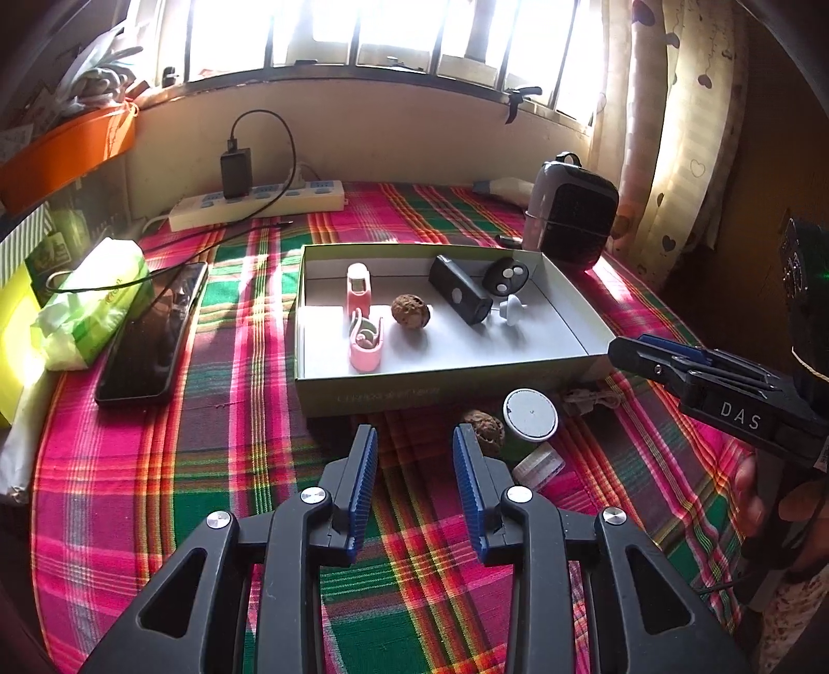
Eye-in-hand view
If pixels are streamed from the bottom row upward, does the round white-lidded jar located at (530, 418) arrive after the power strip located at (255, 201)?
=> No.
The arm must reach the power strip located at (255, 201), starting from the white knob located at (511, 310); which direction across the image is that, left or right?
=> Left.
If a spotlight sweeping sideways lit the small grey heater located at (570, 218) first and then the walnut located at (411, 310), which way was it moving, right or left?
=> Left.
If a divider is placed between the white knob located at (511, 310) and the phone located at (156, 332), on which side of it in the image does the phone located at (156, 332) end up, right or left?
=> Left.
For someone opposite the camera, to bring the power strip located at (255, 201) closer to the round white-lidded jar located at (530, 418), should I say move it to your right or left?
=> Left.
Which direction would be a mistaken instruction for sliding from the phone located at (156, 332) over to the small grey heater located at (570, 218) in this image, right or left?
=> Left.
